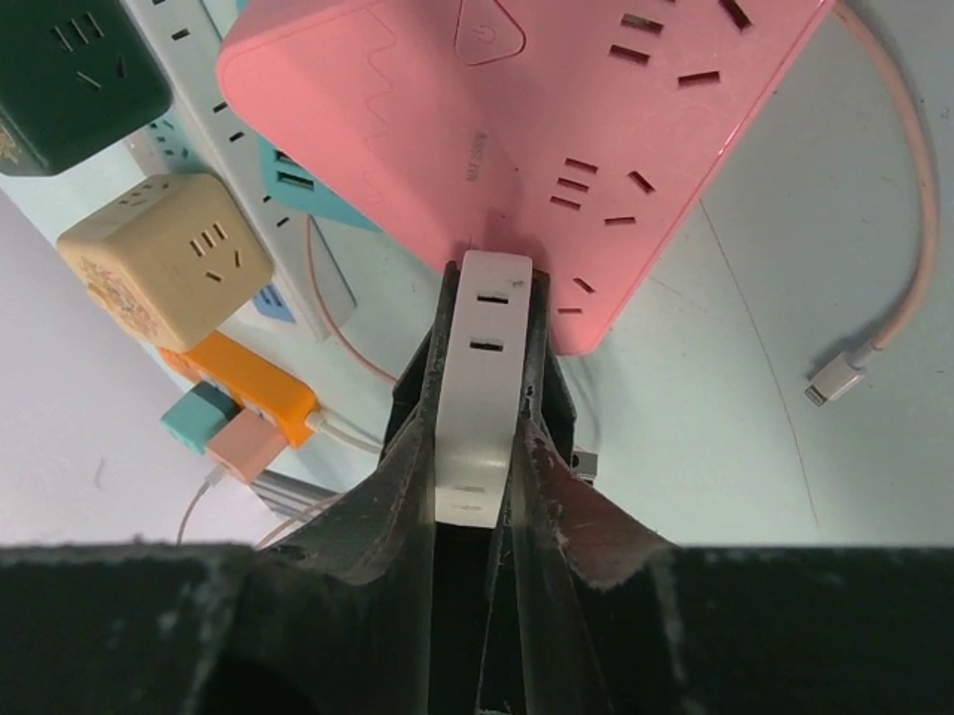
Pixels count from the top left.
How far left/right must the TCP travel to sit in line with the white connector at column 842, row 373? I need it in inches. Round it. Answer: I'd say 4 inches to the right.
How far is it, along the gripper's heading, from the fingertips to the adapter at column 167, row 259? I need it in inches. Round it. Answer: Roughly 4 inches ahead of the tips.
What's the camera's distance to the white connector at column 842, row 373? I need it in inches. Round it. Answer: Maybe 7 inches.
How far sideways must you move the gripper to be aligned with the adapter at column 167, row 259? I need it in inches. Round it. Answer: It comes to 5 inches to the left.
